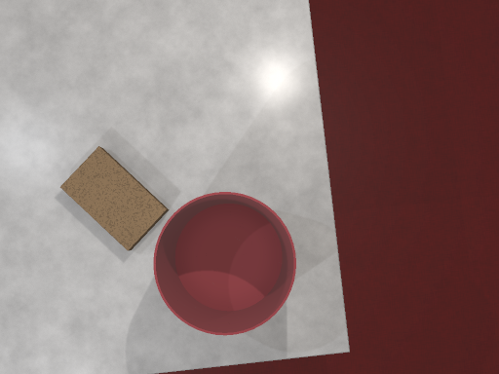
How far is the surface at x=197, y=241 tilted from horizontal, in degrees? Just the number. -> 0
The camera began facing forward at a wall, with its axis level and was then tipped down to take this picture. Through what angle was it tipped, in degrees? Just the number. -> 87
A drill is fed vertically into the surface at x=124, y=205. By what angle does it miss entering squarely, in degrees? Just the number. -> 0
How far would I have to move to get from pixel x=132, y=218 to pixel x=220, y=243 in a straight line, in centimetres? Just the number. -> 18.2
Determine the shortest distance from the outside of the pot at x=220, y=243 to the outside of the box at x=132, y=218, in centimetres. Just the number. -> 3.9
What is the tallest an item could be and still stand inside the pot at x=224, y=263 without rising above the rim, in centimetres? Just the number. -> 20.6
